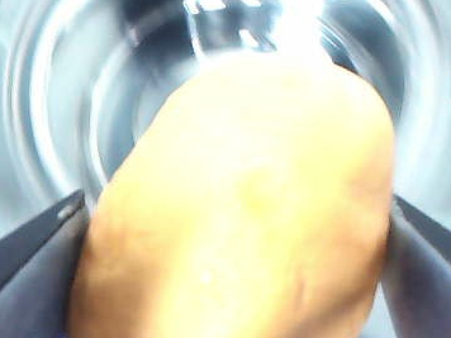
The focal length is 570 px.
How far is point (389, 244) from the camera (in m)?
0.123
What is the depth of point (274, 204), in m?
0.092
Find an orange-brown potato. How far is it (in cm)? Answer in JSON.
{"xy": [241, 222], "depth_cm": 9.0}
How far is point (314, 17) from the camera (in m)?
0.354
